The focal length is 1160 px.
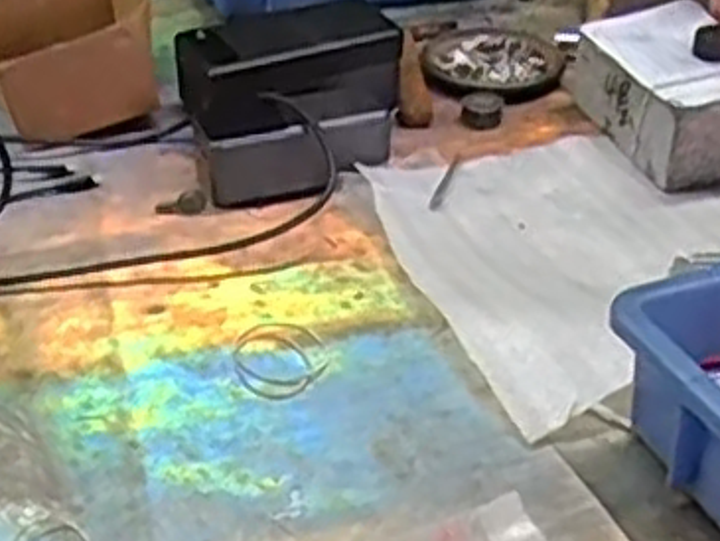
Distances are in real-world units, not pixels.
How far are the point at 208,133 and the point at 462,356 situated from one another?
238 millimetres

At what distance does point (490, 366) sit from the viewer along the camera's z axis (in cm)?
61.4

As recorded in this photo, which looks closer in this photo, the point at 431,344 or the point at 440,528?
the point at 440,528

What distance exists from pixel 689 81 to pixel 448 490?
0.354 metres

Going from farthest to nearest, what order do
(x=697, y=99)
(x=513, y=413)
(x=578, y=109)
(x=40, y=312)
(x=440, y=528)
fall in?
(x=578, y=109) → (x=697, y=99) → (x=40, y=312) → (x=513, y=413) → (x=440, y=528)

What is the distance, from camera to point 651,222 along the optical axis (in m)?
0.753

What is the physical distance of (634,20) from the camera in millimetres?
837

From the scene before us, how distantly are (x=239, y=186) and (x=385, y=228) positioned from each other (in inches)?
4.11

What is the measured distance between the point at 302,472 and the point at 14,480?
13.9 cm

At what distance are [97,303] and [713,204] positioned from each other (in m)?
0.395

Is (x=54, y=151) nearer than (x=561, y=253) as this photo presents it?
No

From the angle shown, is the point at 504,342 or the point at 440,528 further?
the point at 504,342

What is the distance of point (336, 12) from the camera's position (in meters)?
0.834

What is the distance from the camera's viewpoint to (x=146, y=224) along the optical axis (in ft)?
2.423

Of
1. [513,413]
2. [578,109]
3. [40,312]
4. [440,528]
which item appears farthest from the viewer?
[578,109]

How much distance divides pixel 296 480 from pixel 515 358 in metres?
0.137

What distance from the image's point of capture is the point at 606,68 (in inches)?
32.52

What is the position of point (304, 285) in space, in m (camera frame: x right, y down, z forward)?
(-0.033, 0.009, 0.694)

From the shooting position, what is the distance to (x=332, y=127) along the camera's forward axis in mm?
749

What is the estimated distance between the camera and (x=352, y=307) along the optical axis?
2.220 feet

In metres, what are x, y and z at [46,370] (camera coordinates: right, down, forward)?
(-0.172, 0.054, 0.625)

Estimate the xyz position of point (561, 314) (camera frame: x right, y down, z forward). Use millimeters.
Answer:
(110, 24, 641)

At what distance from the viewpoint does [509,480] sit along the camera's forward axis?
1.846ft
